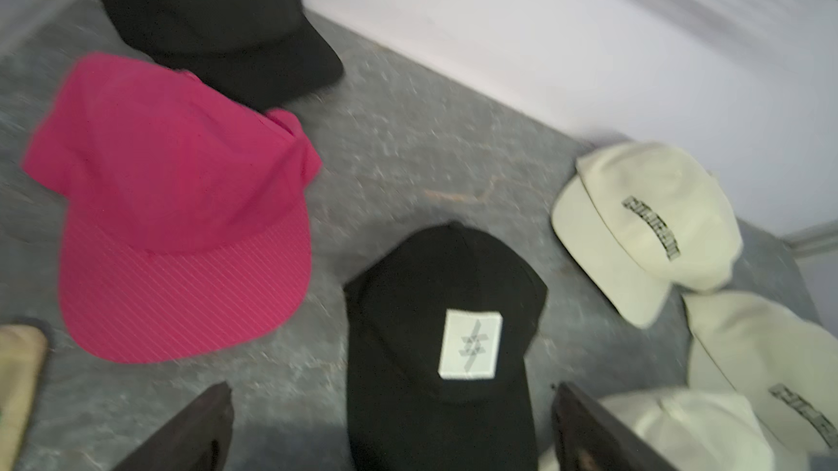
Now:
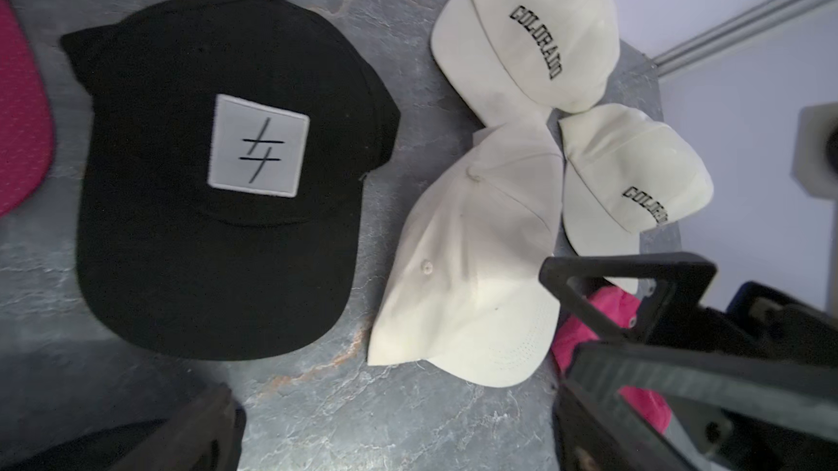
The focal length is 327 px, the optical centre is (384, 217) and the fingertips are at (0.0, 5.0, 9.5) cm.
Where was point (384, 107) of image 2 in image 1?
[541, 291]
